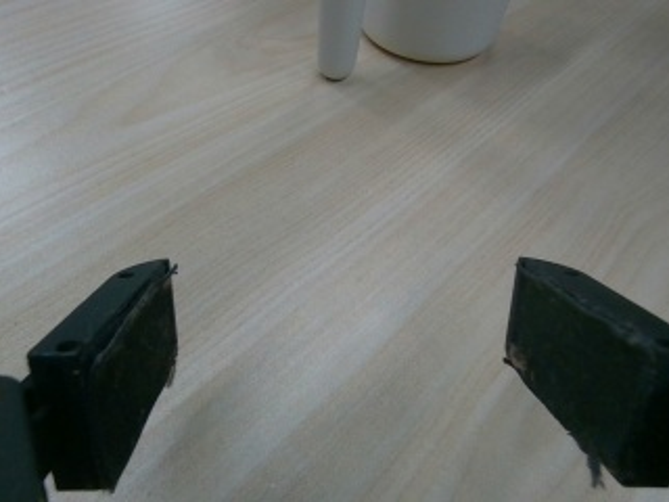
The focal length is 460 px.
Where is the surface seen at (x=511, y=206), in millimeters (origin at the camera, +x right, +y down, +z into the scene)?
(64, -16, 170)

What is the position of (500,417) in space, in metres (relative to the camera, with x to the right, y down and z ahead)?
(0.044, 0.044, 0.122)

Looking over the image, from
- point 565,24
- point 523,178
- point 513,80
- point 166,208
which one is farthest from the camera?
point 565,24

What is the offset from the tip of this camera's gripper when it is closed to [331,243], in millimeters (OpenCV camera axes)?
(-4, -10, 37)

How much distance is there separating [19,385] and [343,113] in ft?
0.526

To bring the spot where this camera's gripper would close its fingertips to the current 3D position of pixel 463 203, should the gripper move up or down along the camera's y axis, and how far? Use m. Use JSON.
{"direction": "up", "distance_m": 0.025}

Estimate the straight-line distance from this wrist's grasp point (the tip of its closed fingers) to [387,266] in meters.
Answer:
0.037

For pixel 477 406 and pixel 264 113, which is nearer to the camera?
pixel 477 406

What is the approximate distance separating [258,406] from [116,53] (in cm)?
18.0

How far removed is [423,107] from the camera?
7.91 inches

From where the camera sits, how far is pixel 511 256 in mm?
156

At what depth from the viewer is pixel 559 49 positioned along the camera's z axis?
0.800 ft

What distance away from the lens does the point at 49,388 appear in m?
0.061

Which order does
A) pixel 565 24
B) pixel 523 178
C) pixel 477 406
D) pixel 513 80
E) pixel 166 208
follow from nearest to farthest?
pixel 477 406
pixel 166 208
pixel 523 178
pixel 513 80
pixel 565 24

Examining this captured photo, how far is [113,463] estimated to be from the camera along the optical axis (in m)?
0.068

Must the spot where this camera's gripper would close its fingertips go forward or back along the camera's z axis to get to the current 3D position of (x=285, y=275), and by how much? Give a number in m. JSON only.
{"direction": "forward", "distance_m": 0.028}

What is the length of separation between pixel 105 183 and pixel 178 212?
3.1 centimetres

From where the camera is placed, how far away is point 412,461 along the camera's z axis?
0.371 ft

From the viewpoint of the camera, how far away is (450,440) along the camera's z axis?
117mm

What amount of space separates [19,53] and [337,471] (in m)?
0.223

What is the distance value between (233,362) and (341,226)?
0.059m

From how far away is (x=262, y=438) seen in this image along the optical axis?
11.2 centimetres

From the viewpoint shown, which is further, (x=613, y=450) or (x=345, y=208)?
(x=345, y=208)

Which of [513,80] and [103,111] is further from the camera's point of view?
[513,80]

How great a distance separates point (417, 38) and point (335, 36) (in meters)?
0.044

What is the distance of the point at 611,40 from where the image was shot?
254mm

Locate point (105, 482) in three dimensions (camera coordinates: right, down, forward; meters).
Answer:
(-0.034, 0.035, 0.066)
